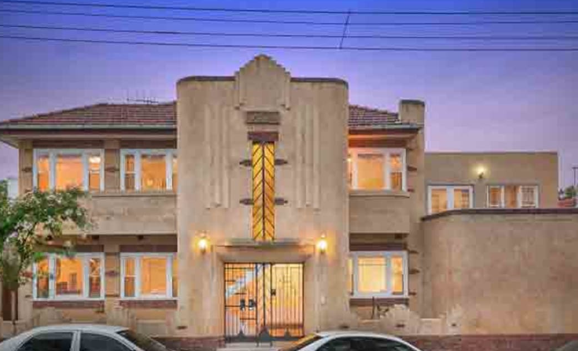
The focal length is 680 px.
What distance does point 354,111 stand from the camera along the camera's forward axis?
919 inches

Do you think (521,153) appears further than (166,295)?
Yes

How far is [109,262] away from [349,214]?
25.7 ft

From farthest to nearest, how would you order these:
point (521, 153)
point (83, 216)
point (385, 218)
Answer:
point (521, 153) > point (385, 218) > point (83, 216)

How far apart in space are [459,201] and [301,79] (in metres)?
9.56

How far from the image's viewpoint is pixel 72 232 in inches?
811

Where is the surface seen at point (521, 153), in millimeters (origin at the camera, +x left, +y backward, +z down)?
(-8763, -25802, -831)

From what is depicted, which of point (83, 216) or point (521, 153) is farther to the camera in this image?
point (521, 153)

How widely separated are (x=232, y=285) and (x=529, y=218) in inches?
336

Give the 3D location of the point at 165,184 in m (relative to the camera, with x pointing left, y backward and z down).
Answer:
(4.00, -22.03, 0.30)

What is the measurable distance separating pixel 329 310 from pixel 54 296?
917 cm

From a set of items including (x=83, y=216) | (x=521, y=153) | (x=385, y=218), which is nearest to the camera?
(x=83, y=216)

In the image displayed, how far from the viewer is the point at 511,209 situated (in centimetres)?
1905

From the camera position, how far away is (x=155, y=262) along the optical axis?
22.1 m

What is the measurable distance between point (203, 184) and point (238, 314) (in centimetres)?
387

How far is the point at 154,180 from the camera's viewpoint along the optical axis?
2212 centimetres

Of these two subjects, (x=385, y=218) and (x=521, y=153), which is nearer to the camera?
(x=385, y=218)

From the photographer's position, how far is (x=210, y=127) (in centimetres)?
1896

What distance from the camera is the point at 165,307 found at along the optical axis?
71.3 ft

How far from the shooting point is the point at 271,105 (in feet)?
62.8

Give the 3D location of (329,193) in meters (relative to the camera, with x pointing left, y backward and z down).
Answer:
(-1.14, -19.13, 0.49)

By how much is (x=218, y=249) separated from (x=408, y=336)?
5615 mm

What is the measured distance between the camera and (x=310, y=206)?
1907 cm
